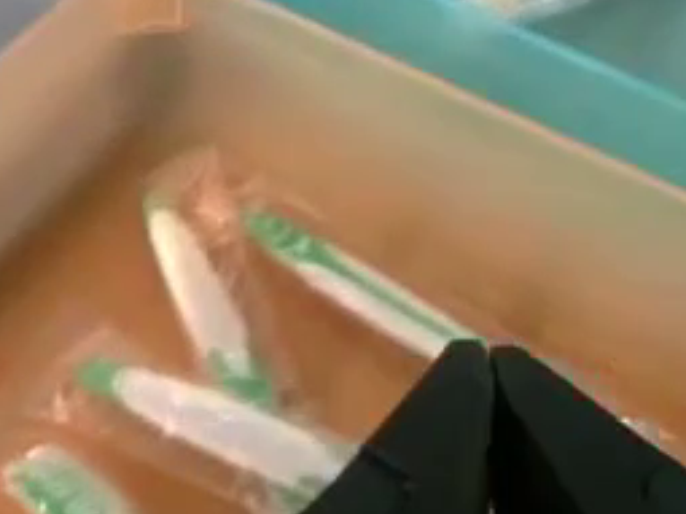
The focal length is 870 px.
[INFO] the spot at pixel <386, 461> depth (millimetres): 73
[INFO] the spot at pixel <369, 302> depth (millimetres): 236
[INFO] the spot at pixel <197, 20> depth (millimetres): 238
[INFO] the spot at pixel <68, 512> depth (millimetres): 203
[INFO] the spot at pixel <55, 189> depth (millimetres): 247
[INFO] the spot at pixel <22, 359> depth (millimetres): 231
